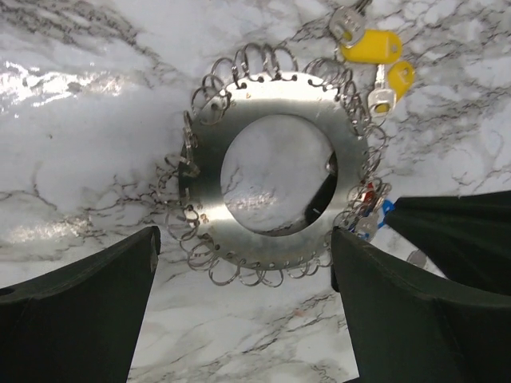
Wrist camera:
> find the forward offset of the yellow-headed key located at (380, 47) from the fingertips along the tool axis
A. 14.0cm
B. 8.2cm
A.
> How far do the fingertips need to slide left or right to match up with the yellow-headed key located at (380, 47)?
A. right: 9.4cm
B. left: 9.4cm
A.
